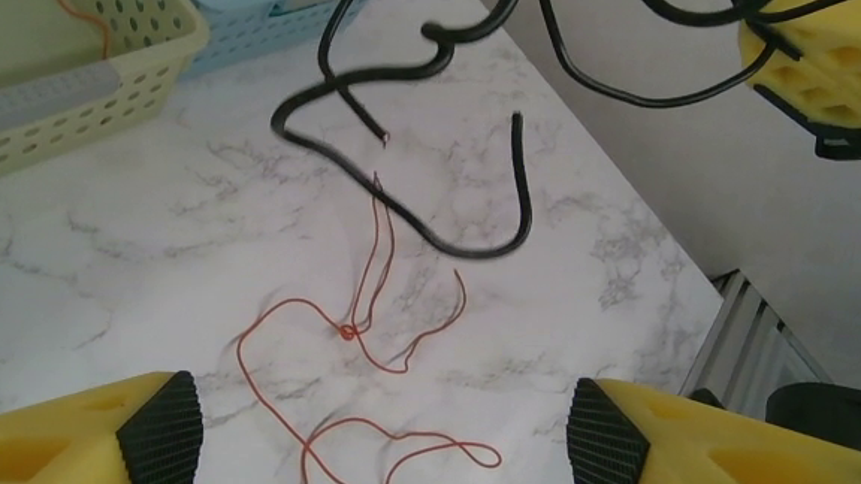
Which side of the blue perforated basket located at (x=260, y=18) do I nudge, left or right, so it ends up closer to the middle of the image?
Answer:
Left
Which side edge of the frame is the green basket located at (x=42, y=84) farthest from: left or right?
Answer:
Right
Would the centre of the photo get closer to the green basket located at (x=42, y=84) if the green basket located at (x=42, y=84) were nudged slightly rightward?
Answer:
Yes
